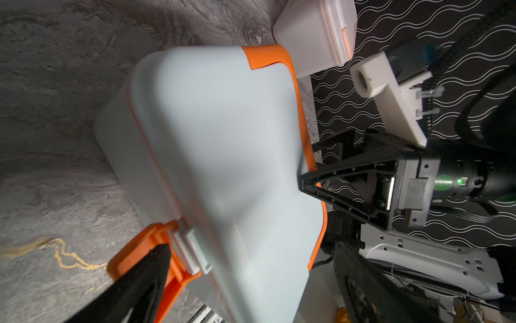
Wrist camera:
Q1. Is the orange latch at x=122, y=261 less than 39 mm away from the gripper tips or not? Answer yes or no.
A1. No

